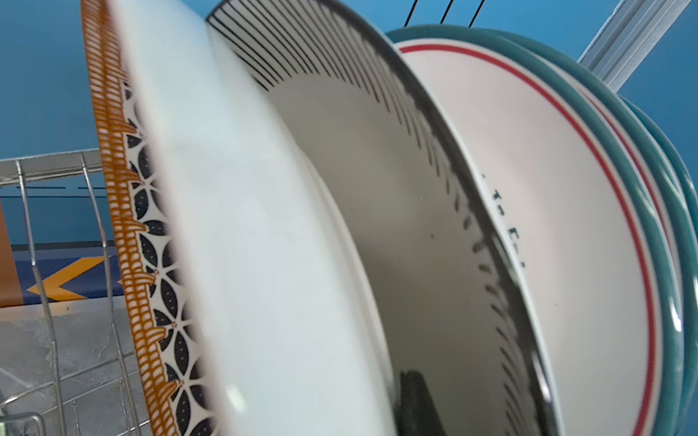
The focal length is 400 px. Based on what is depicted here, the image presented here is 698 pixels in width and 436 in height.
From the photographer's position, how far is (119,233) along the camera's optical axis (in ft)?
0.639

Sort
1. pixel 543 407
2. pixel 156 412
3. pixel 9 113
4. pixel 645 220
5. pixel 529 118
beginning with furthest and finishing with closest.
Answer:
pixel 9 113
pixel 156 412
pixel 529 118
pixel 645 220
pixel 543 407

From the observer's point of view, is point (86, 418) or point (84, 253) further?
point (84, 253)

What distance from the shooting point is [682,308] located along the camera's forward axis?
11.3 centimetres

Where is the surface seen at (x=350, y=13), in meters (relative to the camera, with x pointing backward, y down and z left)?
(-0.079, -0.039, 0.000)

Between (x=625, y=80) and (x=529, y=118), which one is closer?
(x=529, y=118)

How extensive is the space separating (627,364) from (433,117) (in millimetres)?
100

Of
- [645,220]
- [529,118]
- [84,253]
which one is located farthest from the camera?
[84,253]

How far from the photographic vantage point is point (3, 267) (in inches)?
17.50

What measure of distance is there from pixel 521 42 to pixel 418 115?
0.296 feet

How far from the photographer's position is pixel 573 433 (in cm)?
7.8

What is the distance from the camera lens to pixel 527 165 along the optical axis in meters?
0.136

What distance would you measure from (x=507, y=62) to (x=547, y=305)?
0.260ft

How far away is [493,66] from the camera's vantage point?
138 mm

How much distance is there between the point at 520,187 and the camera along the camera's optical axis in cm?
13.9

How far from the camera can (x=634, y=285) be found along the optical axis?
0.115 m

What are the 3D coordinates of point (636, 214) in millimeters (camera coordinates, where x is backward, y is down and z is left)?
(-113, -1, -84)

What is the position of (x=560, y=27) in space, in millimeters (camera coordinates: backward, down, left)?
(-418, -201, -239)

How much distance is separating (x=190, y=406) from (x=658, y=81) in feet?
1.755

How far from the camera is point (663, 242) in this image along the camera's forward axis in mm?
109

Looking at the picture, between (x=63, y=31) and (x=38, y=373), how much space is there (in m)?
0.319

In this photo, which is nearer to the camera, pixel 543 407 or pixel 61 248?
pixel 543 407

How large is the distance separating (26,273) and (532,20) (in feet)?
1.943
